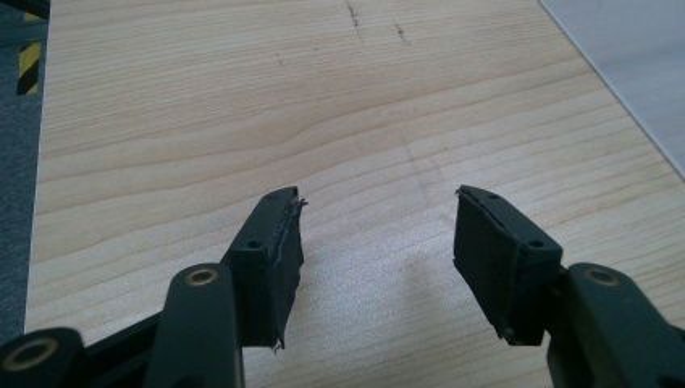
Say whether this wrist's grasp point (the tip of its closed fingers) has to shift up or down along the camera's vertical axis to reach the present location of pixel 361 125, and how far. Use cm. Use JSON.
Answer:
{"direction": "up", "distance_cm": 3.3}

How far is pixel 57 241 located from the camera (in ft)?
0.432

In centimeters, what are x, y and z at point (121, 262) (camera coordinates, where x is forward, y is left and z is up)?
(12.9, 8.1, -2.5)

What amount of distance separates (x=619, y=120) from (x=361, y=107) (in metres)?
0.120

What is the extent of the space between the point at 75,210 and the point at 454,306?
0.491 feet

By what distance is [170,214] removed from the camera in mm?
137

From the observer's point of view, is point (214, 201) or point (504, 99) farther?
point (504, 99)

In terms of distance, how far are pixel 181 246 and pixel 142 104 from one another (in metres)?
0.074

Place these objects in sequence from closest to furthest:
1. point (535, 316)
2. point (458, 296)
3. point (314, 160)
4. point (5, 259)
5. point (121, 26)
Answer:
point (535, 316) → point (458, 296) → point (314, 160) → point (121, 26) → point (5, 259)

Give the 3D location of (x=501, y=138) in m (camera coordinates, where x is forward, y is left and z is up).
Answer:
(0.156, -0.071, 0.025)

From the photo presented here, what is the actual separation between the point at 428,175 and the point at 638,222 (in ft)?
0.280

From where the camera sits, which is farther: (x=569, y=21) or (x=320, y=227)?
(x=569, y=21)

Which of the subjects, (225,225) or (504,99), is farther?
(504,99)

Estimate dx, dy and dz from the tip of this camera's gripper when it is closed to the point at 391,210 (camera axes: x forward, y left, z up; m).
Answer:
(0.028, -0.010, -0.005)

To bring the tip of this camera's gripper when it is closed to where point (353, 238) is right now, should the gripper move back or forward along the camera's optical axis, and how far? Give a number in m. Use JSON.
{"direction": "forward", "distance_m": 0.023}

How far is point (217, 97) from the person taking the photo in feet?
0.534

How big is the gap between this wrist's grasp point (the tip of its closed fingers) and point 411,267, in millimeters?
35

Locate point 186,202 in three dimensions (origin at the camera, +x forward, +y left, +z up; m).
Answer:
(0.140, 0.062, -0.003)

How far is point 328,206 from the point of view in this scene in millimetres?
140

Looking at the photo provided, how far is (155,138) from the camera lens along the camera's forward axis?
0.500ft

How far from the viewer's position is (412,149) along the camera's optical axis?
0.153 m

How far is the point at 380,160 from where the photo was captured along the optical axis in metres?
0.150

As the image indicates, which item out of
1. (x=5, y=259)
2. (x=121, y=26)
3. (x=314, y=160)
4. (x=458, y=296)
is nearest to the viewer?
(x=458, y=296)

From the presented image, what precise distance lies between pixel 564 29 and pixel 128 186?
0.749 ft

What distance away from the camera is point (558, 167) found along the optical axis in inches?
5.91

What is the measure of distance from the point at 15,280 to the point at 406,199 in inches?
40.42

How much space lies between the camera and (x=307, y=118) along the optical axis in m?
0.159
